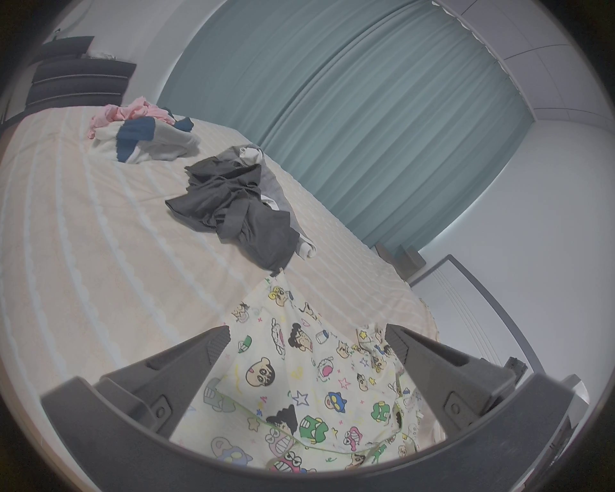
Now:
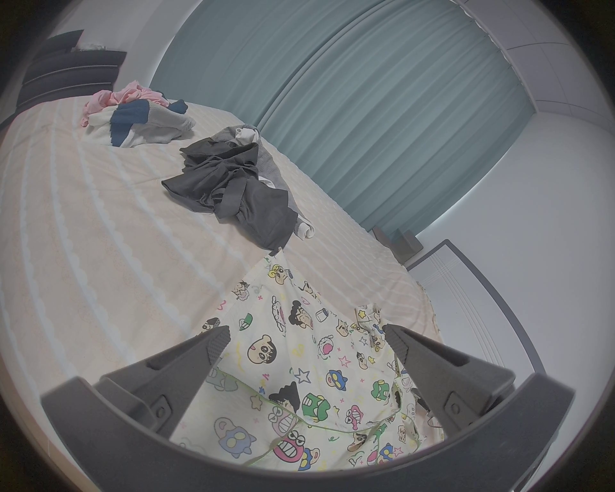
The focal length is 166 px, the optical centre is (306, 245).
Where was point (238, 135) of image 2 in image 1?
[242, 155]
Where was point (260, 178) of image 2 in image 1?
[263, 197]
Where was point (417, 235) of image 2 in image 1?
[420, 251]
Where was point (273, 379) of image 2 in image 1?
[271, 401]
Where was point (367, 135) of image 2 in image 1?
[369, 153]
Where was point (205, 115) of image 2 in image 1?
[211, 133]
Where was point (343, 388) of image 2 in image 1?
[342, 410]
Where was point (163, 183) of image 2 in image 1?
[167, 202]
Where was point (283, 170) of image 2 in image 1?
[286, 188]
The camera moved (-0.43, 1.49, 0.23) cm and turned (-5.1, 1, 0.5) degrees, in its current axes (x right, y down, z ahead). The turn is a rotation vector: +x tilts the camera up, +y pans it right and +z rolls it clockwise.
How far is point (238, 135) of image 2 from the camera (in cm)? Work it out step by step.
Same point in image 1: (242, 155)
Lens distortion: too large to triangulate
Depth: about 44.8 cm
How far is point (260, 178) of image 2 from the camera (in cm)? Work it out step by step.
Same point in image 1: (263, 197)
Lens distortion: small
Without the rotation = (263, 197) rotated by (5.1, -1, -0.5) degrees = (258, 181)
Disparity in y = 181 - 178 = 3 px, too small to triangulate
Depth: about 53.7 cm
